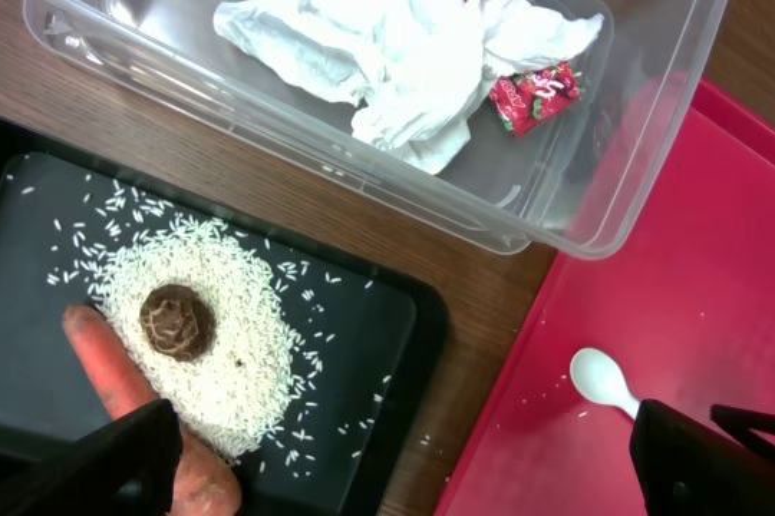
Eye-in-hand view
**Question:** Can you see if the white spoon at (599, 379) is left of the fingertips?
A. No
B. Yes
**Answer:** A

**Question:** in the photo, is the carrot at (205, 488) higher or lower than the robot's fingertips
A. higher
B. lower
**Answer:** B

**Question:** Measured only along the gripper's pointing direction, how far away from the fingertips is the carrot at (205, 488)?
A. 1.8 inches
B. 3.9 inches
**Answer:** B

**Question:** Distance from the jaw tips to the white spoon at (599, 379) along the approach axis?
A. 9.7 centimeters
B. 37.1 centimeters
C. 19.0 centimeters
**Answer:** C

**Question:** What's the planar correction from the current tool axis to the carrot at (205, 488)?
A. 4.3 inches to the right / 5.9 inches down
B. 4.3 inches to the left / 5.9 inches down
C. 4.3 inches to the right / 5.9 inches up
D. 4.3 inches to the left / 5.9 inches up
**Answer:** B

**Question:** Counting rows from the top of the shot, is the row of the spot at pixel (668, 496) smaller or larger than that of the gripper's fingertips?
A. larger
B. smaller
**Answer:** A

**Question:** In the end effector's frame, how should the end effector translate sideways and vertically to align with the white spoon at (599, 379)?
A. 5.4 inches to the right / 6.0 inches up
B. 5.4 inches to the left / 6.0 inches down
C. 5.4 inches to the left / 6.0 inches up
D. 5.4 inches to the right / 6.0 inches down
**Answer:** D

